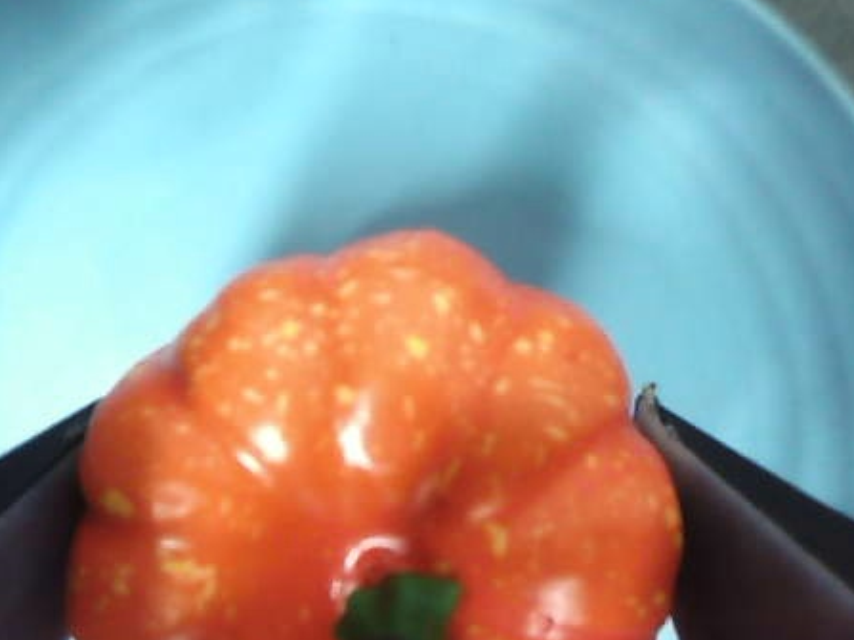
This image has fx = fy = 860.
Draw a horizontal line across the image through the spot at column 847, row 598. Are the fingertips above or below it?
above
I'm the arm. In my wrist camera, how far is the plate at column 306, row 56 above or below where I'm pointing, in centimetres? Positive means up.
+4.8
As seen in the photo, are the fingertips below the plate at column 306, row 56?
yes
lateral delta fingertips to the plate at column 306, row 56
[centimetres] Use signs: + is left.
+1.3
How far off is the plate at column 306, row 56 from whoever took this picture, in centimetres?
16.5
